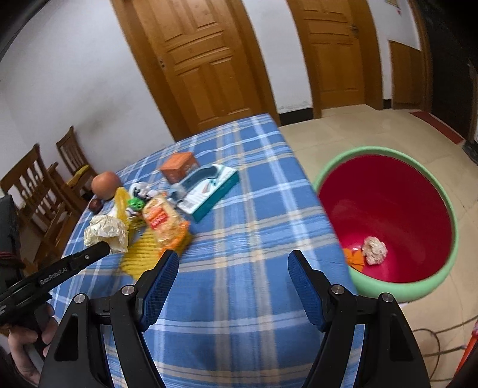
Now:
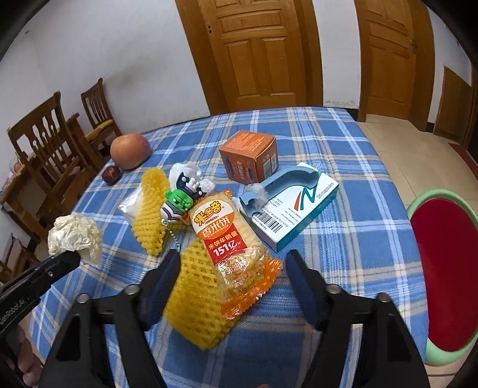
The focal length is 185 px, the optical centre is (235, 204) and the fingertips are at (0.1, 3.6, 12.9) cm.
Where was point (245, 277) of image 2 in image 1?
[169, 234]
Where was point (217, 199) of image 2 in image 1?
[156, 197]
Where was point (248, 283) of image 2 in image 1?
[171, 237]
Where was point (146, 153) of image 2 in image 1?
[118, 185]
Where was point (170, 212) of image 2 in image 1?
[131, 211]
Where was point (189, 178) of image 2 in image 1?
[140, 190]
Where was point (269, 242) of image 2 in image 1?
[188, 216]
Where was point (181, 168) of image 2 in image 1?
[135, 185]
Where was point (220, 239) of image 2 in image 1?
[155, 217]
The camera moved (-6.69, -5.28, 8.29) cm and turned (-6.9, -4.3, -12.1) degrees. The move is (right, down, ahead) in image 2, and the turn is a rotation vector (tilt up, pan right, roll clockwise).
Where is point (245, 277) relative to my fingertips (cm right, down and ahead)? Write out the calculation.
Match in image 1: (169, 234)
Lens distortion: small
With the camera's turn undone = (169, 234) rotated by (6.9, 4.3, 12.1) degrees = (182, 199)
Shift in y = 199 - 277 = -78 px
Pixels from centre = 199 - 204 = -5 px
Depth = (focal length * move down - pixels from centre * move ahead) / shift = (185 * (-5.28) - (-5) * 8.29) / (-78) = (-976.8 - (-41.45)) / (-78) = -935.35 / (-78) = 12.0 cm
Right of the camera ≈ 0.7 cm
Down from the camera ≈ 5.1 cm
Offset = (right, down, depth) - fingertips = (0.7, 5.1, 12.0) - (0.1, 3.6, 12.9) = (0.6, 1.5, -0.9) cm
Would closing now pinch that exact spot? maybe
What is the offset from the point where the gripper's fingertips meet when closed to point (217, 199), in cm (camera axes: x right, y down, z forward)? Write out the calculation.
Match in image 1: (156, 197)
Lens distortion: too large to triangulate
Estimated depth ≈ 15.4 cm
Right of the camera = (x - centre x) * depth / focal length = (217 - 235) * 15.4 / 185 = -1.5 cm
Down from the camera = (y - centre y) * depth / focal length = (199 - 204) * 15.4 / 185 = -0.4 cm
Offset = (right, down, depth) - fingertips = (-1.5, -0.4, 15.4) - (0.1, 3.6, 12.9) = (-1.6, -4.0, 2.5) cm
Would closing now pinch that exact spot? no
